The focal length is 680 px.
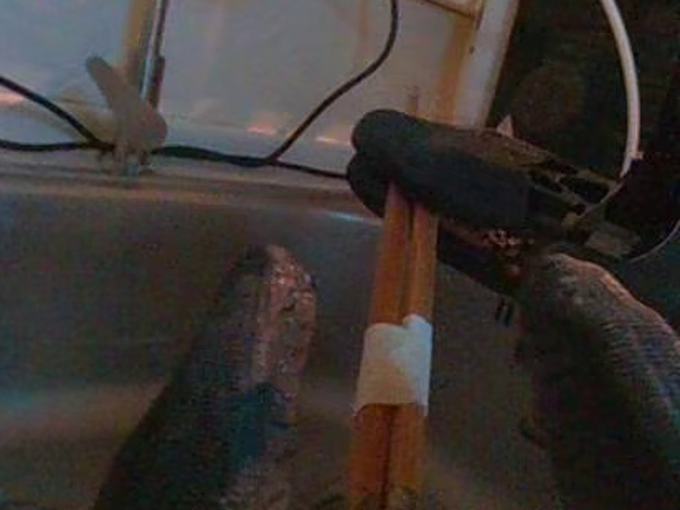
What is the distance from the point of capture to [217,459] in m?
0.063

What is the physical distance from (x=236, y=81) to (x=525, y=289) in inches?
21.97

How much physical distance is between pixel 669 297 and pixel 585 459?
74mm

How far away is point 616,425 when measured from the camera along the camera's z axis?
69 millimetres

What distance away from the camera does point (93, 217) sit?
0.470m

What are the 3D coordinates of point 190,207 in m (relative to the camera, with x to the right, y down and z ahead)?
(-0.118, -0.037, 0.513)

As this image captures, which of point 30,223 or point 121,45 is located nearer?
point 30,223

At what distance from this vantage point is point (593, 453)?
72 mm

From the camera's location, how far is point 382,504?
4.04 inches

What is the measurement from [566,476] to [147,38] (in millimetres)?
493

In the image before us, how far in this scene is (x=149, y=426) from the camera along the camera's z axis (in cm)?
6.8

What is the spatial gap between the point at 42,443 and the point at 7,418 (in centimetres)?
2.9

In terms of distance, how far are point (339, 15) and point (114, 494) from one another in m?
0.652

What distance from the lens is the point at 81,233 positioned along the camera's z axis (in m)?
0.468

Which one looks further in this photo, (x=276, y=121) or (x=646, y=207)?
(x=276, y=121)

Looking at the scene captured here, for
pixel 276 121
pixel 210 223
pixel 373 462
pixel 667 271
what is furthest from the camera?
pixel 276 121

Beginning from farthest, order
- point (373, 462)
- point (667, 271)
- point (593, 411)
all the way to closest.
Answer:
point (667, 271)
point (373, 462)
point (593, 411)

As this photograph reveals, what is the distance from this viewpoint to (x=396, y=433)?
0.375 feet

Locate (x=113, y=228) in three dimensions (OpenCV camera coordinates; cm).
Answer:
(-16.6, -1.9, 48.0)

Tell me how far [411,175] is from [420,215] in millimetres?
11

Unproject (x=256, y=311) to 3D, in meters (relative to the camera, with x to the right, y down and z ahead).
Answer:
(-0.011, 0.007, 0.084)

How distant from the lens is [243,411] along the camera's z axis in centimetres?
6.7

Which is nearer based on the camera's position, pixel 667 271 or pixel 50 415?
pixel 667 271
